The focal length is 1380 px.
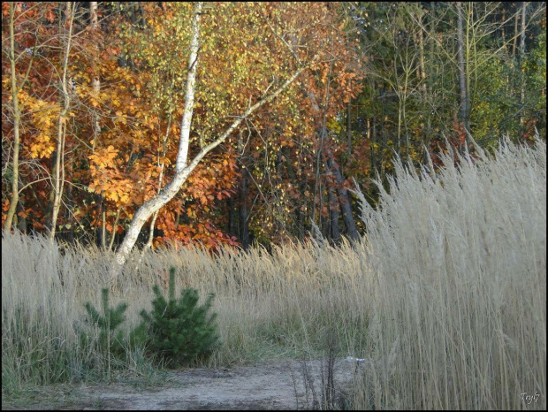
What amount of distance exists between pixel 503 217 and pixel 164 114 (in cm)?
1949

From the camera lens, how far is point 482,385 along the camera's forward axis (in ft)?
21.9

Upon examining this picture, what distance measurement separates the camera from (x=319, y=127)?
29.1m

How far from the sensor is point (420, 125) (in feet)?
106

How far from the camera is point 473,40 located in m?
29.0

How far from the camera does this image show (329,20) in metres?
25.7

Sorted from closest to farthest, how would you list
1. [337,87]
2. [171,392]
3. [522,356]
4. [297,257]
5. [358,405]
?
[522,356] → [358,405] → [171,392] → [297,257] → [337,87]

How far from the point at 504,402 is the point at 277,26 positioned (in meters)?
18.6

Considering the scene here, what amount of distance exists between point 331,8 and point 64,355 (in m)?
18.8

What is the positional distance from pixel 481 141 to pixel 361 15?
444 cm

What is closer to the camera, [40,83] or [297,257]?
[297,257]

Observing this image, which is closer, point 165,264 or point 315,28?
point 165,264

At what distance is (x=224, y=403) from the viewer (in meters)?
8.78

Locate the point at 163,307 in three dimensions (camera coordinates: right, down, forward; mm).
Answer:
(-924, 843, 11500)

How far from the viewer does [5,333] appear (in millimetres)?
9844

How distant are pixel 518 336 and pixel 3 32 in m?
15.9

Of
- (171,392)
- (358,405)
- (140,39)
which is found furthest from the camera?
(140,39)

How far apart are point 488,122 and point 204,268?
1260 centimetres

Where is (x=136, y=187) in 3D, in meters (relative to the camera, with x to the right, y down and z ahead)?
(-2.35, -0.31, 23.61)

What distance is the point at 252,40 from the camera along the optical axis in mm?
24250

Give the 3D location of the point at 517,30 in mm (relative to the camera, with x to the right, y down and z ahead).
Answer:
(7466, -5379, 42344)

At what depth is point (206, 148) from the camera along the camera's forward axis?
2270 centimetres
